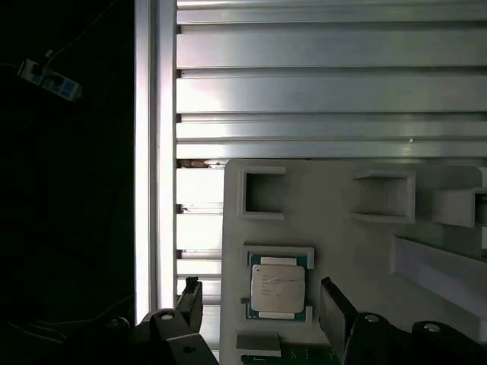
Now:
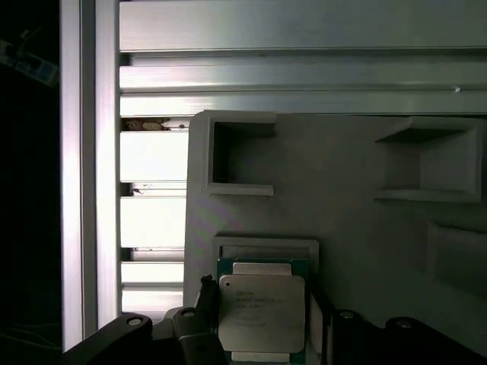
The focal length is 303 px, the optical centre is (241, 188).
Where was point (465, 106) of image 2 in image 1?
[415, 153]
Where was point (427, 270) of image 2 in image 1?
[388, 266]
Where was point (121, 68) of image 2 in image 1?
[177, 124]
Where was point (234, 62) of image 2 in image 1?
[255, 121]
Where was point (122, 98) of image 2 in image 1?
[177, 145]
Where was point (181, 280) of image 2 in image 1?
[218, 272]
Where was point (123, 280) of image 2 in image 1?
[178, 273]
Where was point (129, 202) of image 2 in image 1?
[182, 218]
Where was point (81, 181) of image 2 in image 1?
[148, 203]
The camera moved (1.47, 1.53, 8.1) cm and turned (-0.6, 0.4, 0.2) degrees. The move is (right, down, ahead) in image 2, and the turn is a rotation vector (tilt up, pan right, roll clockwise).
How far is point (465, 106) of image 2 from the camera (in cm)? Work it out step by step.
Same point in image 1: (415, 153)
Lens distortion: small
With the camera's turn undone = (415, 153) rotated by (0.6, -0.4, -0.2) degrees = (412, 149)
Disparity in x = 412 - 465 = -53 px
Pixels from centre = 412 - 241 = 171 px
Depth = (focal length * move right - pixels from centre * move ahead) / disparity = (303 * 1.47 - 171 * 8.1) / (-53) = (445.41 - 1385.1) / (-53) = -939.69 / (-53) = 17.7 cm
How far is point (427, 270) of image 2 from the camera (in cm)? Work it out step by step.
Same point in image 1: (388, 266)
Lens distortion: small
With the camera's turn undone = (388, 266) rotated by (0.6, -0.4, -0.2) degrees = (385, 262)
Disparity in x = 385 - 427 = -42 px
Pixels from centre = 385 - 241 = 144 px
Depth = (focal length * move right - pixels from centre * move ahead) / disparity = (303 * 1.47 - 144 * 8.1) / (-42) = (445.41 - 1166.4) / (-42) = -720.99 / (-42) = 17.2 cm
